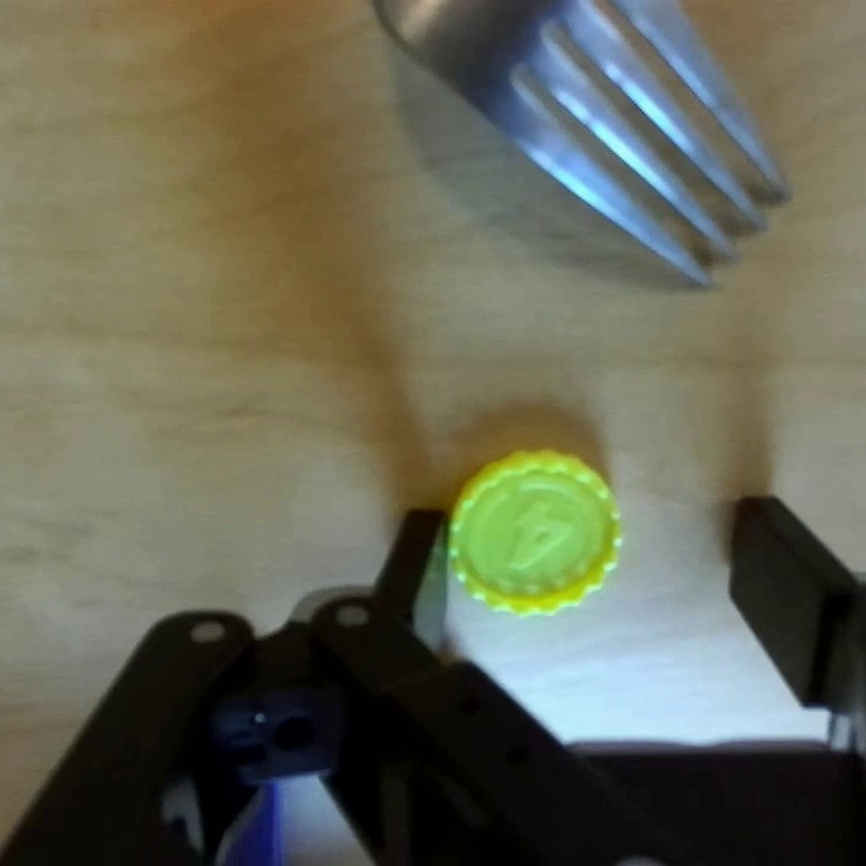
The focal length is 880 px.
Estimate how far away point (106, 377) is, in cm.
14.7
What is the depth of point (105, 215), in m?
0.137
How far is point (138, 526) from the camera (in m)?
0.159
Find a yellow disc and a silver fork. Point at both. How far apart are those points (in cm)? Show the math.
Yellow disc: at (534, 531), depth ≈ 15.8 cm
Silver fork: at (608, 113), depth ≈ 12.4 cm
Difference across the image ≈ 6.3 cm
Depth difference = 15.8 - 12.4 = 3.4 cm
Straight-line distance = sqrt(difference across the image^2 + depth difference^2) = sqrt(6.3^2 + 3.4^2) = 7.2 cm
